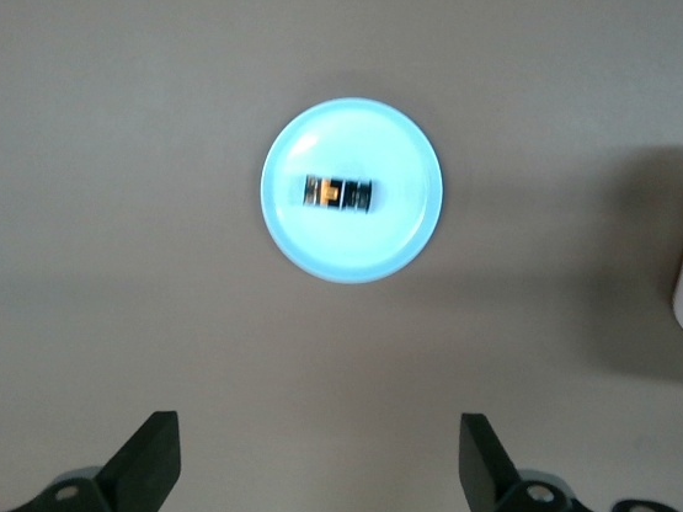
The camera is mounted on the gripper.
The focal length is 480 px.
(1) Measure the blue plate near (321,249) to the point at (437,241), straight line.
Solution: Straight line: 125 millimeters.
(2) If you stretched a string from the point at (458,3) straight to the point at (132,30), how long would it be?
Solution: I'd say 326 millimeters.
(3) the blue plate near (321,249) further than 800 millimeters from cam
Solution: No.
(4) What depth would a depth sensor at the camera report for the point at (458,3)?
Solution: It's roughly 463 millimeters from the lens.
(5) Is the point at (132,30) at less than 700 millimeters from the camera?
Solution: Yes.
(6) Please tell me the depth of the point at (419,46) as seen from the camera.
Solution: Approximately 473 millimeters.
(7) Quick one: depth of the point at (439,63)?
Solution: It's 476 millimeters away.
